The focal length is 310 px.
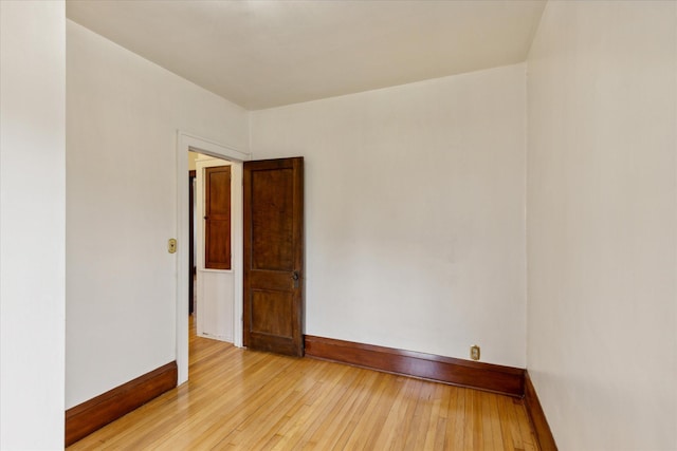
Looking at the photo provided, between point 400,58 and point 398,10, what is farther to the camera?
point 400,58

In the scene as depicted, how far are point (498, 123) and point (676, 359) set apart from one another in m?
2.37

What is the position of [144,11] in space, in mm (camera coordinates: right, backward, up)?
(-1207, -1941, 1335)

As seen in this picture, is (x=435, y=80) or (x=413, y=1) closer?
(x=413, y=1)

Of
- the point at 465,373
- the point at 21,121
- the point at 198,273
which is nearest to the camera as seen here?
the point at 21,121

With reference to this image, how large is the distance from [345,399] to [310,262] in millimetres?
1395

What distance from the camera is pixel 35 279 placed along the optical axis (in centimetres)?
121

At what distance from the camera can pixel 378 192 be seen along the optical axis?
3.11 meters

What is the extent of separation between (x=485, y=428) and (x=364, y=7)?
2.89 m

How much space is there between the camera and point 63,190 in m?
1.31

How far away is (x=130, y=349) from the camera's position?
241 cm

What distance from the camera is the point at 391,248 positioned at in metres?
3.05

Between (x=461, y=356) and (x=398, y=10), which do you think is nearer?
(x=398, y=10)

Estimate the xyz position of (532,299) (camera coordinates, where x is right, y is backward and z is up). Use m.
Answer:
(1.45, -2.34, -0.55)

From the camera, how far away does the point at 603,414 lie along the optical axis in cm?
108

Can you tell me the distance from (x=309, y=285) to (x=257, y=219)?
3.15ft

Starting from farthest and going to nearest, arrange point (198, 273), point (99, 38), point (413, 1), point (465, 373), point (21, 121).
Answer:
1. point (198, 273)
2. point (465, 373)
3. point (99, 38)
4. point (413, 1)
5. point (21, 121)

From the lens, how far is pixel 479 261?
8.92ft

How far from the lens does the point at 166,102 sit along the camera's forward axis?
2.70m

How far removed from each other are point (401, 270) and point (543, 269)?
4.06ft

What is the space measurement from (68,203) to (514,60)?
136 inches

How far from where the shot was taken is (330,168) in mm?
3328

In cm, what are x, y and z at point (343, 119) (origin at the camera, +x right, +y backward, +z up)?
(5, -326, 110)
